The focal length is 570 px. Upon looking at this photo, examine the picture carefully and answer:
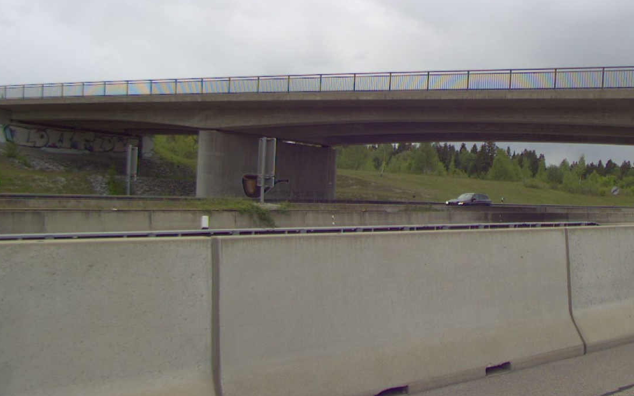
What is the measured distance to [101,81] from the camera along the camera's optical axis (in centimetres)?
4811

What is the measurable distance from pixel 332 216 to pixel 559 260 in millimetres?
22232

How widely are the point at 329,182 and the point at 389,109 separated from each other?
15.6 metres

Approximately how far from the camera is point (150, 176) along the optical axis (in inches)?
2318

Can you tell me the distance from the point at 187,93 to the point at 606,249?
4083 centimetres

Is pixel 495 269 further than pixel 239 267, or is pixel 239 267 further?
pixel 495 269

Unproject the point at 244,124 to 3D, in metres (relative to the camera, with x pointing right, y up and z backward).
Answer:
(-5.24, 5.25, -43.54)

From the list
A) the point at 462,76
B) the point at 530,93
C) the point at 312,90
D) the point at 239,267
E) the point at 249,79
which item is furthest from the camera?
the point at 249,79

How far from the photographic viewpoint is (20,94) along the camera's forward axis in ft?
177

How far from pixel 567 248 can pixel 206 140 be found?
41.0m

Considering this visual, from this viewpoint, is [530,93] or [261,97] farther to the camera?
[261,97]

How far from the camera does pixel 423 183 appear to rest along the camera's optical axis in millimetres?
76476

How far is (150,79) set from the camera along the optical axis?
4568cm

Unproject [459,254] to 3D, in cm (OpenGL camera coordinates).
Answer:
(120, -45, -471)

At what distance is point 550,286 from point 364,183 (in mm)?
64412

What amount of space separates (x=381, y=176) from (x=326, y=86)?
1528 inches

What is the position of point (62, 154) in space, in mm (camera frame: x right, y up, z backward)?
(-24234, 4092, -59187)

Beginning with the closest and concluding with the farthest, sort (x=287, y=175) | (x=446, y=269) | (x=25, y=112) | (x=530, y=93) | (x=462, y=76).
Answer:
(x=446, y=269)
(x=530, y=93)
(x=462, y=76)
(x=287, y=175)
(x=25, y=112)

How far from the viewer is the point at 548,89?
3276 cm

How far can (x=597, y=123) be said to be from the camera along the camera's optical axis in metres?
30.8

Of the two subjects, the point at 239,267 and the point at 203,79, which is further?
the point at 203,79

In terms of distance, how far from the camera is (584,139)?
132ft

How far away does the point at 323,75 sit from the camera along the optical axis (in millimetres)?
37662
